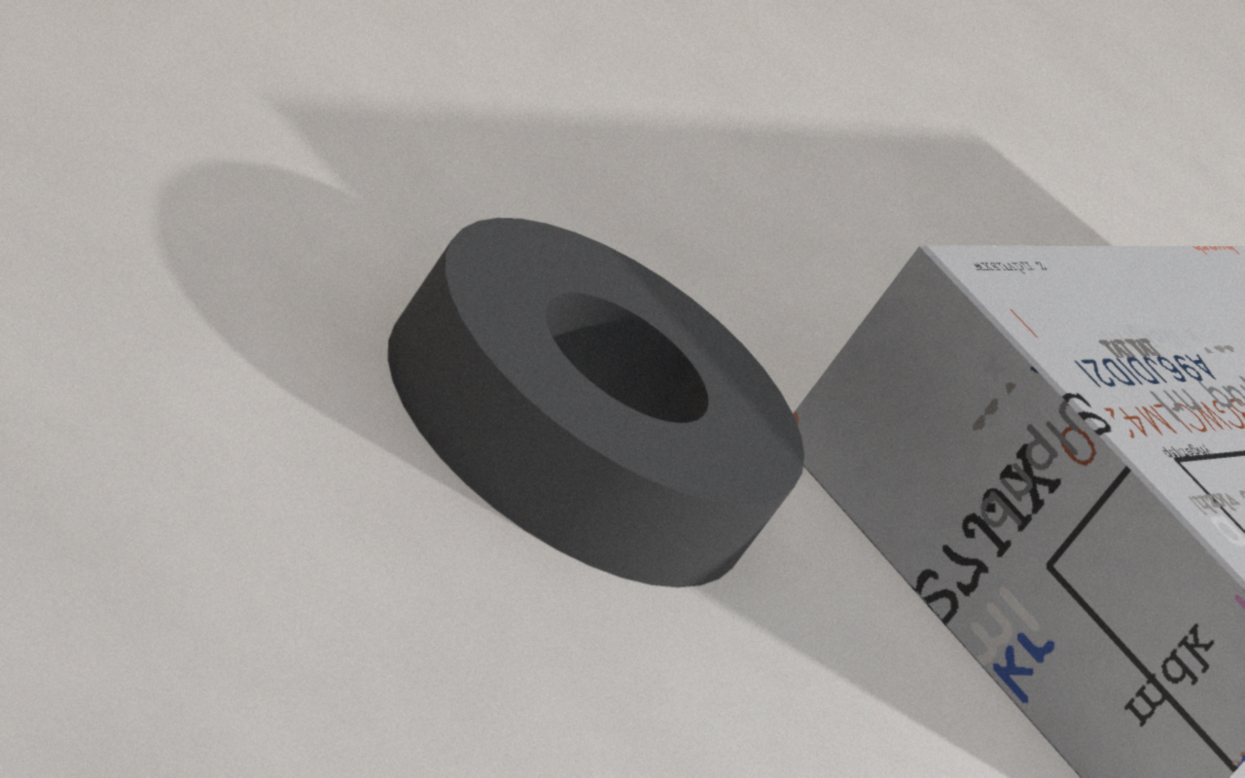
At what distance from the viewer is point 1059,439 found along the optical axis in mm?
596

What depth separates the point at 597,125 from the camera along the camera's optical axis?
0.70 m

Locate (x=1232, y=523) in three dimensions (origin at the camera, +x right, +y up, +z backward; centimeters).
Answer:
(10.4, -2.3, -59.2)

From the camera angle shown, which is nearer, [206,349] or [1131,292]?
[206,349]

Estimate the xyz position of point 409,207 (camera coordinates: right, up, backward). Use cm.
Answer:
(-3.8, 3.2, -62.2)

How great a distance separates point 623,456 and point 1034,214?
265 millimetres

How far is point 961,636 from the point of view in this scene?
2.000 ft

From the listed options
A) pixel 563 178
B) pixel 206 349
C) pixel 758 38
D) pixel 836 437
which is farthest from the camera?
pixel 758 38

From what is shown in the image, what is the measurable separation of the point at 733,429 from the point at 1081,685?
7.5cm

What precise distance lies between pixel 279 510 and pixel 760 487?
0.291ft

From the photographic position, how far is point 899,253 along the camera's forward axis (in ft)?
2.40

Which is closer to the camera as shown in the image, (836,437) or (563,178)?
(836,437)

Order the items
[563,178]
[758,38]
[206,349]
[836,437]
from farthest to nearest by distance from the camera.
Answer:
[758,38], [563,178], [836,437], [206,349]

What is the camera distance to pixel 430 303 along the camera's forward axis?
0.57m

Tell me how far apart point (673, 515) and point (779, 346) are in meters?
0.11

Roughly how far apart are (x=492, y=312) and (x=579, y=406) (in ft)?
0.07

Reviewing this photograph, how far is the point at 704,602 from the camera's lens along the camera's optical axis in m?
0.57

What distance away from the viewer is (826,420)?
62.5 centimetres

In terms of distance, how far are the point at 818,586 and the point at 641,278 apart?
0.06 metres

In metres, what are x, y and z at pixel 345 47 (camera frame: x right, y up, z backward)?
(-0.052, 0.065, -0.659)

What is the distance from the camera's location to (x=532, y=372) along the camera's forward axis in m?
0.56

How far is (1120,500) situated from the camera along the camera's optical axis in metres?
0.59

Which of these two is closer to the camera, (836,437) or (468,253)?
(468,253)
